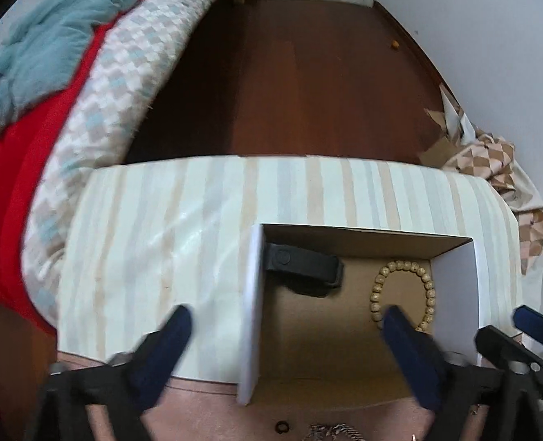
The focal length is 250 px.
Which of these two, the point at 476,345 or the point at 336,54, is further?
the point at 336,54

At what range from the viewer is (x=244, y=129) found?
33.18 inches

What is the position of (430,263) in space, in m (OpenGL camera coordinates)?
(0.160, -0.042, -0.214)

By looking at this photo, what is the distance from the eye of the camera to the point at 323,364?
0.189m

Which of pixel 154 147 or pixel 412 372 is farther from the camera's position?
pixel 154 147

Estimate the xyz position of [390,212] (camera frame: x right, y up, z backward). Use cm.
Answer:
(12.3, 0.9, -23.9)

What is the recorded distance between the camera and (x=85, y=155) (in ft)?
0.904

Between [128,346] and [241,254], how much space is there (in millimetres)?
150

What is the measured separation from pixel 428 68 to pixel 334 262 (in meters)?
1.433

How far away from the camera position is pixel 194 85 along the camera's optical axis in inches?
37.43

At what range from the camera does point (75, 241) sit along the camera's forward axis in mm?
235

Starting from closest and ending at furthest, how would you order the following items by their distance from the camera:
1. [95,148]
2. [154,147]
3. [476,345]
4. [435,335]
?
[476,345] < [435,335] < [95,148] < [154,147]

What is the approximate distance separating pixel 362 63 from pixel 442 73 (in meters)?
0.427

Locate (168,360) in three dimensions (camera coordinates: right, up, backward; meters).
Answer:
(-0.040, -0.052, -0.078)

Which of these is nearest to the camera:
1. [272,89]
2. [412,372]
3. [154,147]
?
[412,372]

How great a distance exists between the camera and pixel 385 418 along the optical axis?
164 mm

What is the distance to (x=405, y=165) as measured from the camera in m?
0.260

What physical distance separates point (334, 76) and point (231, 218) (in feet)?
3.342

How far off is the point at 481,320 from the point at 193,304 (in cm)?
24.6

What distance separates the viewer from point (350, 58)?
1029 millimetres

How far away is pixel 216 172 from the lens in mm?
260

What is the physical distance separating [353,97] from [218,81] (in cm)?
57.3

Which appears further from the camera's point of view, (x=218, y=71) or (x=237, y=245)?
(x=218, y=71)
